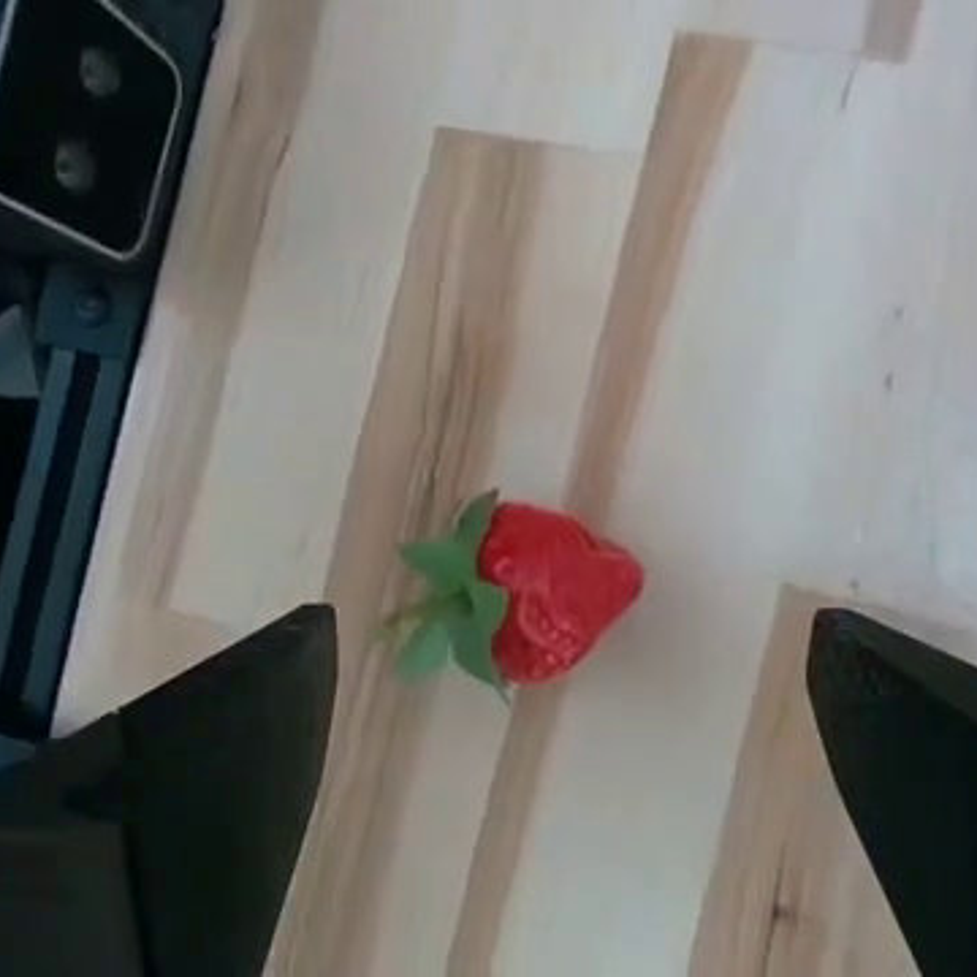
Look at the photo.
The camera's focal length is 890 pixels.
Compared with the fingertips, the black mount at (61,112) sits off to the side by 9 cm to the left.
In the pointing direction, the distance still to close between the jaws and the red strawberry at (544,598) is 3 cm.
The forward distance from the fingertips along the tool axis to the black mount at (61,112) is 7 cm.
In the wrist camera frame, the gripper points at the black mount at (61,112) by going up.
